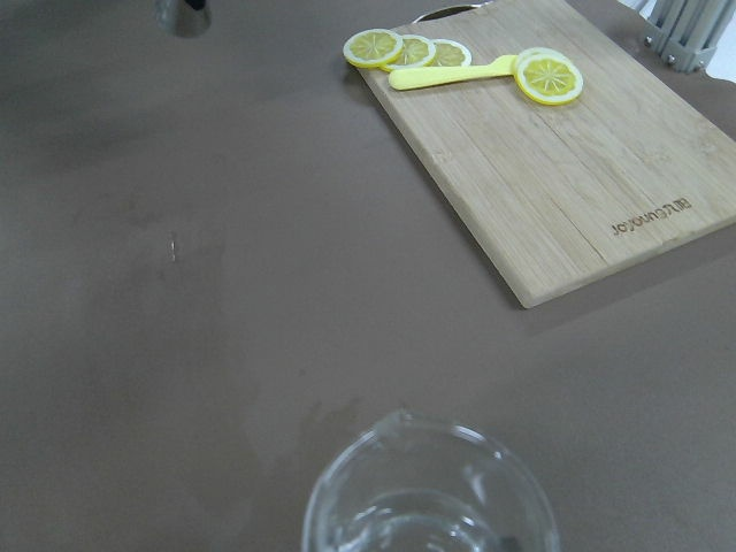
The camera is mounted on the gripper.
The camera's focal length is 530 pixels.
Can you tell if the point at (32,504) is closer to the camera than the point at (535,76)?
yep
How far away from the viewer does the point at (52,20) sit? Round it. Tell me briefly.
I'd say 59cm.
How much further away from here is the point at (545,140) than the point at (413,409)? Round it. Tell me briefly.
11cm.
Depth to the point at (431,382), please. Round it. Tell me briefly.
34cm.
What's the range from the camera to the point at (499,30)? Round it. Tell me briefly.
That's 53cm.
